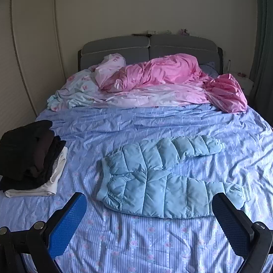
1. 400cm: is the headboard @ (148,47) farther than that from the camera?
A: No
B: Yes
A
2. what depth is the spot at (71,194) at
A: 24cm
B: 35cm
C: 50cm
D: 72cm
C
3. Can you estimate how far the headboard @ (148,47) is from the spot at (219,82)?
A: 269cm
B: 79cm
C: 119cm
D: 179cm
C
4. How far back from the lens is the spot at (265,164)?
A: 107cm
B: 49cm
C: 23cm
B
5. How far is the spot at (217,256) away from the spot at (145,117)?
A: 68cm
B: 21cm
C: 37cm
A
